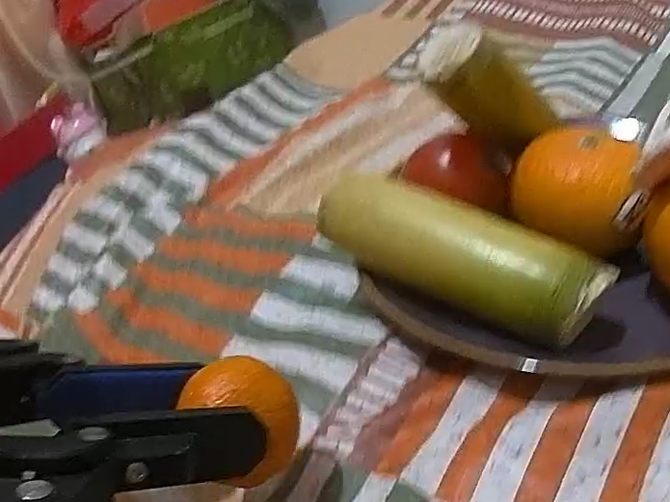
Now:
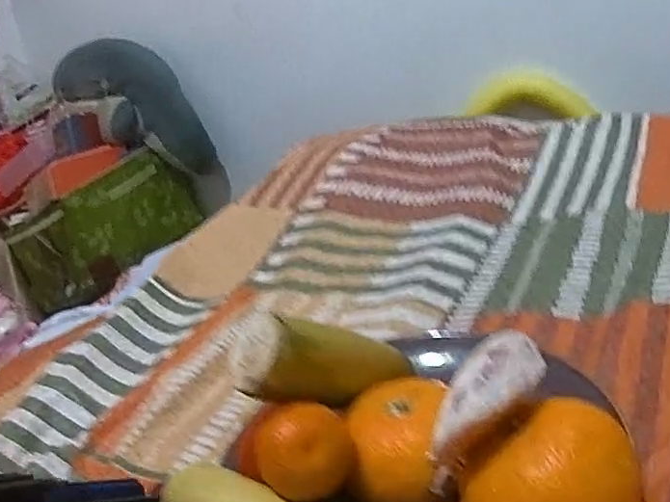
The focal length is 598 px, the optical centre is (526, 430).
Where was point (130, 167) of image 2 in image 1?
[227, 7]
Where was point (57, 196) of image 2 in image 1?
[149, 30]
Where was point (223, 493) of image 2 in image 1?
[387, 196]
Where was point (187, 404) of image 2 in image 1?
[318, 165]
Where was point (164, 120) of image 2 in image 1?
out of view
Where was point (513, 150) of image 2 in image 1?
[653, 0]
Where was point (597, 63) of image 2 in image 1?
out of view
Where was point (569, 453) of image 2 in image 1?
out of view
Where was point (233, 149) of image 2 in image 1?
out of view
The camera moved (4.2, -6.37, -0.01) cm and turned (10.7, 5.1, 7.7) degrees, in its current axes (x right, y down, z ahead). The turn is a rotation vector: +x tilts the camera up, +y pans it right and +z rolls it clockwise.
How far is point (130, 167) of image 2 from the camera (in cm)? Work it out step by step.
Match in image 1: (227, 7)
Lens distortion: too large to triangulate
Depth by eye ≈ 121.1 cm
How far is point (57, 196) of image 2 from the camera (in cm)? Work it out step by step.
Match in image 1: (149, 30)
Lens distortion: too large to triangulate
Depth by eye ≈ 103.0 cm
